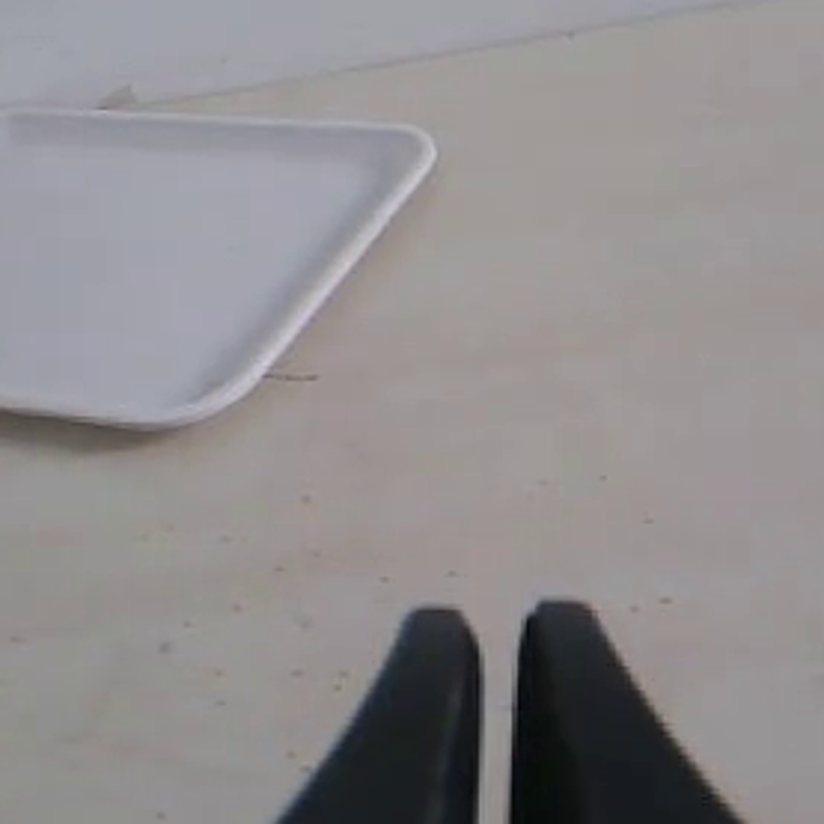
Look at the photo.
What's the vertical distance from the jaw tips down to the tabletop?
7.6 inches.
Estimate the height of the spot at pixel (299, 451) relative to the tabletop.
0.0 inches.
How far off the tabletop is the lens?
11.3 inches.
